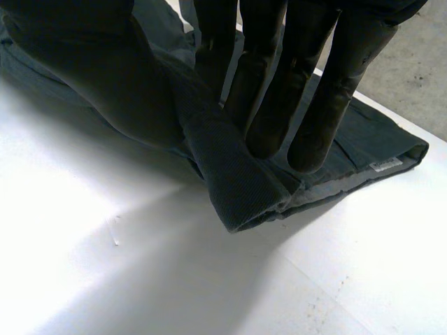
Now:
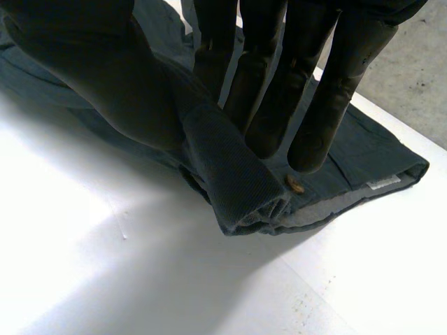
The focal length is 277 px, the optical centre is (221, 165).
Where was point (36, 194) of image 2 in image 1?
[20, 202]
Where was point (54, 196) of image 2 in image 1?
[39, 202]
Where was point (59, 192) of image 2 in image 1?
[45, 198]
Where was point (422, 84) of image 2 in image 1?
[420, 78]
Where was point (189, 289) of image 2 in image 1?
[190, 298]
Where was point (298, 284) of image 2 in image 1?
[309, 288]
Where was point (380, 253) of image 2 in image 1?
[393, 250]
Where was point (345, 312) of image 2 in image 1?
[362, 316]
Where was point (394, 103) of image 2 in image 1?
[393, 98]
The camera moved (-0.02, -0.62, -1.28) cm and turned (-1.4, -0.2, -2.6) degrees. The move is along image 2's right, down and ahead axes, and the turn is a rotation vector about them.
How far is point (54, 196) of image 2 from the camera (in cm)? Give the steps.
In image 1: (39, 202)
Lens distortion: small
With the camera's turn undone = (39, 202) rotated by (1.4, 0.2, 2.6) degrees = (40, 187)
Shift in x = 40 - 54 = -14 px
Pixels from centre = 40 - 221 = -181 px
Depth = (focal length * move right - pixels from centre * move ahead) / shift = (277 * (-0.02) - (-181) * (-1.28)) / (-14) = (-5.54 - 231.68) / (-14) = -237.22 / (-14) = 16.9 cm
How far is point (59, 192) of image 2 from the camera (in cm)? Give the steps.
In image 1: (45, 198)
Lens distortion: small
With the camera's turn undone = (45, 198) rotated by (1.4, 0.2, 2.6) degrees = (46, 183)
Shift in x = 46 - 59 = -13 px
Pixels from centre = 46 - 221 = -175 px
Depth = (focal length * move right - pixels from centre * move ahead) / shift = (277 * (-0.02) - (-175) * (-1.28)) / (-13) = (-5.54 - 224) / (-13) = -229.54 / (-13) = 17.7 cm
